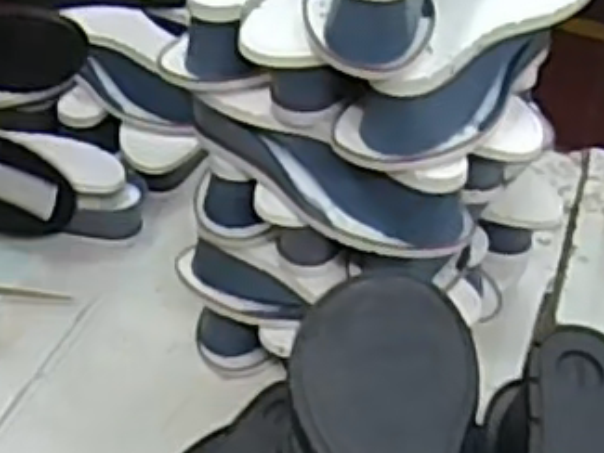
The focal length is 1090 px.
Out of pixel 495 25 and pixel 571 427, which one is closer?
pixel 571 427

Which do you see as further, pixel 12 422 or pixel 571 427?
pixel 12 422

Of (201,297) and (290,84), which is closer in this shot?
(290,84)

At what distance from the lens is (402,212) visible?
83.5 cm

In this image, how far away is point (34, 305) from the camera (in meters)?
1.035

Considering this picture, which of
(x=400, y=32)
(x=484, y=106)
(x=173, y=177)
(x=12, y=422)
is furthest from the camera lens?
(x=173, y=177)

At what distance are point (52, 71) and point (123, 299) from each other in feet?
0.731

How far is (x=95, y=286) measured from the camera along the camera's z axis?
41.55 inches

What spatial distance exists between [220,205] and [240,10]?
0.600 feet

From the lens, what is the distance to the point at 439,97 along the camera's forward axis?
0.799 meters

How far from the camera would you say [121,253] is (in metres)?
1.108

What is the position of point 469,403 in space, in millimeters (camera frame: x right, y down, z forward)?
(81, 86, 524)

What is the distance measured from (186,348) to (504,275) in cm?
30.5

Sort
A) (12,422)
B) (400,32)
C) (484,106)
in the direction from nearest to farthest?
(400,32) → (484,106) → (12,422)

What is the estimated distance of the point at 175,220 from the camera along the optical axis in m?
1.145

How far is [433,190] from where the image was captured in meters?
0.787

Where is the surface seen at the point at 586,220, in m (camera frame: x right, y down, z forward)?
(0.323, -0.007, 1.233)

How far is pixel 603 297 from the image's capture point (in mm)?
1133

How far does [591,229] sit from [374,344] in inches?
29.18

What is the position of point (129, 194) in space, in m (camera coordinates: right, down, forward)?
(-0.175, -0.033, 1.112)

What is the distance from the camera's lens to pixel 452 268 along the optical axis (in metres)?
0.906

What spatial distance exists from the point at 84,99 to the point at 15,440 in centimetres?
42.2

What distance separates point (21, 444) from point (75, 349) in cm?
11.0
